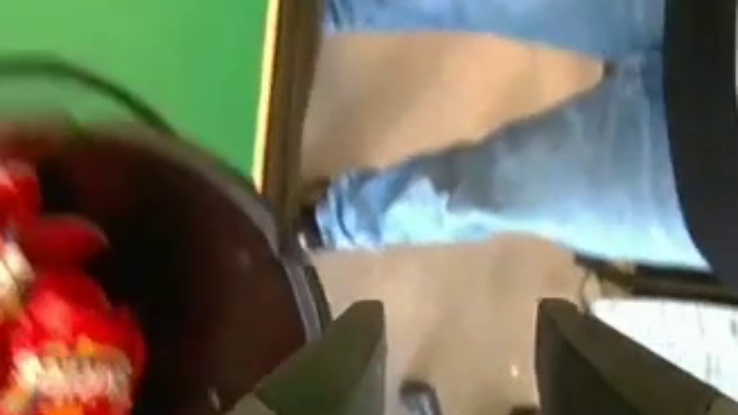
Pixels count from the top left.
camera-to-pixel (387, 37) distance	1.406 meters
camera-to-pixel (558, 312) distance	0.098 meters
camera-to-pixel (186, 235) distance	0.261 meters
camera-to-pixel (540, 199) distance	0.742 meters
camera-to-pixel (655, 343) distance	1.786 meters
